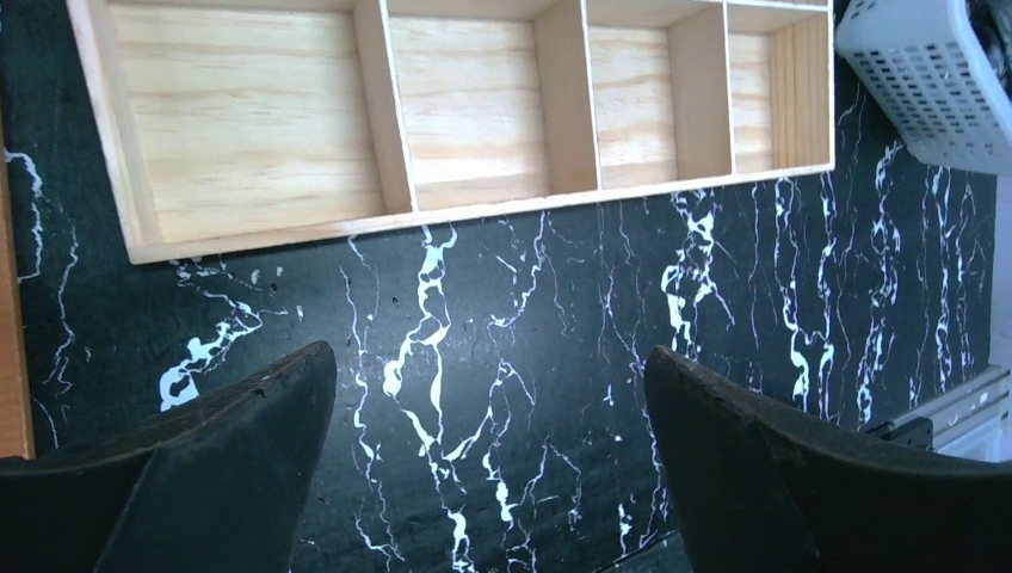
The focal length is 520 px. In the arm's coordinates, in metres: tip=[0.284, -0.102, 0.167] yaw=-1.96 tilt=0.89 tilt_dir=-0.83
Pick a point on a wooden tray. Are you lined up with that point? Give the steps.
Wooden tray: pixel (310, 119)
Where the gripper would land if lowered vertically: (363, 300)
Offset right in the picture ≈ -0.025 m
Offset up in the picture ≈ 0.093 m
Picture right, in the arm's axes = (cos(yaw), sin(yaw)) = (cos(-1.96), sin(-1.96)) = (-0.379, -0.925)
Picture up, in the arm's axes = (-sin(yaw), cos(yaw)) = (0.925, -0.379)
Move = offset right * picture right + offset up * picture up = -0.025 * (-0.379, -0.925) + 0.093 * (0.925, -0.379) = (0.096, -0.012) m
Target = tip + move = (0.284, -0.102) + (0.096, -0.012) = (0.380, -0.114) m
Distance to move = sqrt(0.096^2 + (-0.012)^2) = 0.097 m
Lined up (within 0.02 m)? 0.097 >= 0.02, so no
